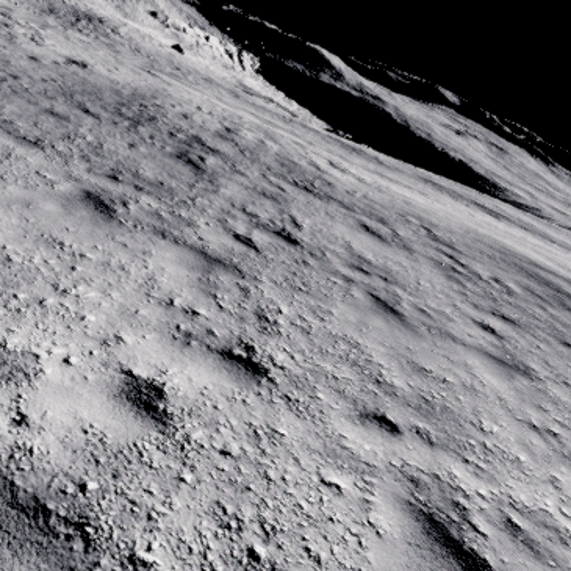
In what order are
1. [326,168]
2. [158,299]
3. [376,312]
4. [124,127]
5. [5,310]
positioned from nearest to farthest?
[5,310]
[158,299]
[376,312]
[124,127]
[326,168]

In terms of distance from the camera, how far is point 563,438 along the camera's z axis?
5251 mm

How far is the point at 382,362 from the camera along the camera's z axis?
18.1ft

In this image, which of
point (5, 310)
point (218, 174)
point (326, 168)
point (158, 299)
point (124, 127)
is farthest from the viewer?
point (326, 168)

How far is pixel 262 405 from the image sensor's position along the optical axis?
412 centimetres

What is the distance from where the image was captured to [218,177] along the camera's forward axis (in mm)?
10326

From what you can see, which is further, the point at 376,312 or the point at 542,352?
the point at 542,352

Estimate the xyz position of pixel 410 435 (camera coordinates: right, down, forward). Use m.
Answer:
(1.13, 1.33, 4.41)

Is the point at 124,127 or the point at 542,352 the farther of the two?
the point at 124,127

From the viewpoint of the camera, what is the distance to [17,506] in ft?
8.90

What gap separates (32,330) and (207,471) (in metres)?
1.79

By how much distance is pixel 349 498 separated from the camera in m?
3.43

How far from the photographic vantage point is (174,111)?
15170mm

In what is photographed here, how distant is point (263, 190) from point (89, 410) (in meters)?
7.79

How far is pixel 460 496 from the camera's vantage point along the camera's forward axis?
12.5 ft

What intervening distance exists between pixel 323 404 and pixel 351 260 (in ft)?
14.6

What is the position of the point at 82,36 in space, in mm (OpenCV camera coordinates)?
(-19318, -24417, 51793)

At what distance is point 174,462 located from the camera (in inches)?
129

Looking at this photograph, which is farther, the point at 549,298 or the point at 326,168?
the point at 326,168

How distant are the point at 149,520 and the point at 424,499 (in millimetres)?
1934

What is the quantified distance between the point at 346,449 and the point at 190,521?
1.42m

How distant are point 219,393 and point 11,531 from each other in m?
1.70

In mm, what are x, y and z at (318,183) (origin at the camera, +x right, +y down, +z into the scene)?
(956, -2772, 13475)
